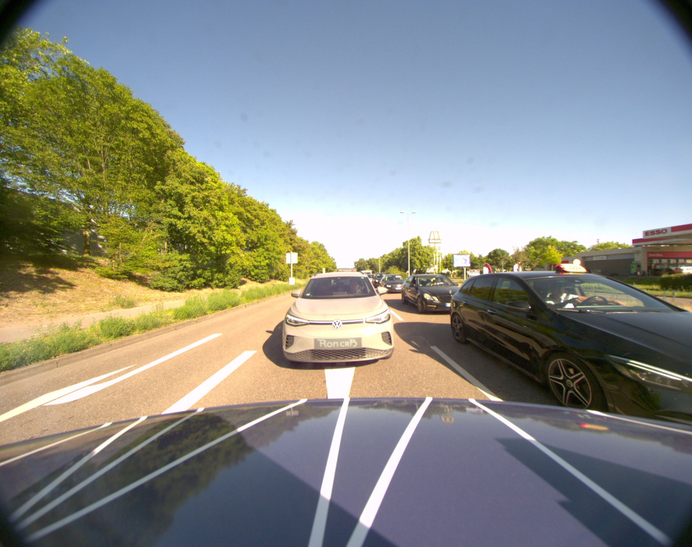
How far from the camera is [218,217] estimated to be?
16.2 metres

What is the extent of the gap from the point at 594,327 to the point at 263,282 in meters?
32.3

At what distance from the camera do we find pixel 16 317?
7.66m

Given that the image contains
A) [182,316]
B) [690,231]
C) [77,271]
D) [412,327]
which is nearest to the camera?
[412,327]

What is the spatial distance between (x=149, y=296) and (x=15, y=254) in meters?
5.25

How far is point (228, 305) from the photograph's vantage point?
36.9 ft

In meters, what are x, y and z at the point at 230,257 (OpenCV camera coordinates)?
(-9.68, -1.53, 20.16)

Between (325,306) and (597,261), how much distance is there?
2197 inches

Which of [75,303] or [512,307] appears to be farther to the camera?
[75,303]

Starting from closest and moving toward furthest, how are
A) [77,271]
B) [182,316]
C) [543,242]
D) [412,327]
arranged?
[412,327] < [182,316] < [77,271] < [543,242]

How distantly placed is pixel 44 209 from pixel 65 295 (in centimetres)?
430

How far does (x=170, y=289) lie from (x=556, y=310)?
18.5 meters

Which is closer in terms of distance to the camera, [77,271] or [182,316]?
[182,316]

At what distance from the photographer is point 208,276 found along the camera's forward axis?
17.5 m

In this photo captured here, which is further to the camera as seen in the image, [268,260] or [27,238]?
[268,260]

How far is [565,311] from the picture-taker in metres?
3.92

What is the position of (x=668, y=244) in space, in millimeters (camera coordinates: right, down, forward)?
(46571, -4620, 35222)

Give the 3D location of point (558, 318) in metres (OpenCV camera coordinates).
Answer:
(3.24, 0.64, 3.72)

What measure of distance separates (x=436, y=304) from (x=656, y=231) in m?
37.4

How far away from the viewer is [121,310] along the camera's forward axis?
10.3 m

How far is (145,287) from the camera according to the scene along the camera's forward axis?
553 inches

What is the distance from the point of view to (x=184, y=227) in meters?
13.5

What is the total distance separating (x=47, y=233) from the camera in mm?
10332
